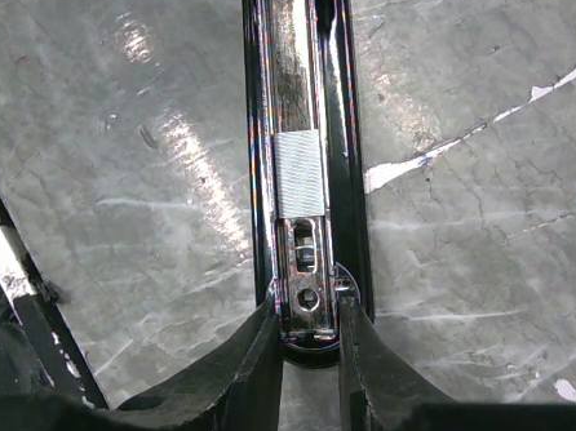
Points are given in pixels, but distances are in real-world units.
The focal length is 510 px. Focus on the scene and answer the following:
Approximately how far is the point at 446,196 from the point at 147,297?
0.334 ft

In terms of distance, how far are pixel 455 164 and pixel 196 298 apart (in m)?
0.093

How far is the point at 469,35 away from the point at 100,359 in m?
0.159

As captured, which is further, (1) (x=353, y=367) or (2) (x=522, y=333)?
(2) (x=522, y=333)

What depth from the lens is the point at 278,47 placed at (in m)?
0.161

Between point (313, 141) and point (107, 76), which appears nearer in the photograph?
point (313, 141)

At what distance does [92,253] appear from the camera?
17.4 centimetres

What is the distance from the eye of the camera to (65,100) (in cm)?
17.9

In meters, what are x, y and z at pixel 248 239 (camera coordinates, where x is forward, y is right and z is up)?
(0.166, -0.012, -0.008)

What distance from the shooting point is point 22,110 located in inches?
7.12

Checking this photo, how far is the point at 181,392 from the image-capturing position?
0.080 meters

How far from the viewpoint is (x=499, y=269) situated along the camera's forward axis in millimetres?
152

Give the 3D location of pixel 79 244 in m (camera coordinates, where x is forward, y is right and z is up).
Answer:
(0.175, -0.069, -0.010)

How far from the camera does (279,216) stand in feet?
0.505

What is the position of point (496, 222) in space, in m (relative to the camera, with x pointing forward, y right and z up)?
(0.153, 0.065, -0.002)

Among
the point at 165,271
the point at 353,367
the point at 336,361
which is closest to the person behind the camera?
the point at 353,367

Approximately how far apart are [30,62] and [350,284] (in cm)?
13.1

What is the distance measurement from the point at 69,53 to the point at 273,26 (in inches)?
2.79

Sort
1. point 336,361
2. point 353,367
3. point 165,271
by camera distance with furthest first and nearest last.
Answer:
point 165,271
point 336,361
point 353,367

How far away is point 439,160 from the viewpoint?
0.157 metres

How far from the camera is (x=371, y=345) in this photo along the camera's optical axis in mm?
103

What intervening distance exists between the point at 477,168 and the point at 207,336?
0.101 metres
